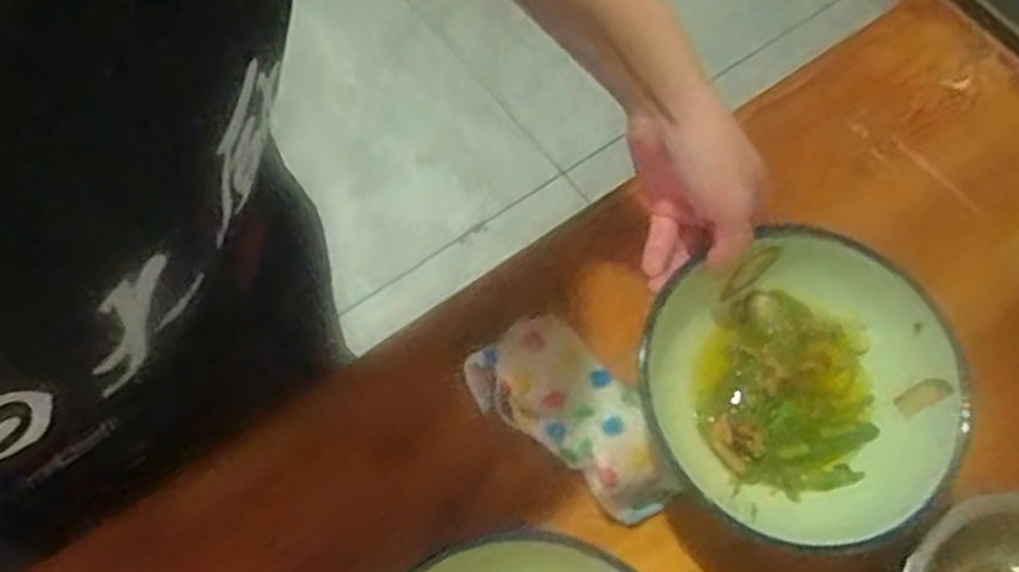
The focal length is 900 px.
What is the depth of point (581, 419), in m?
0.515
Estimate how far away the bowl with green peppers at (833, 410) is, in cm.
50.8
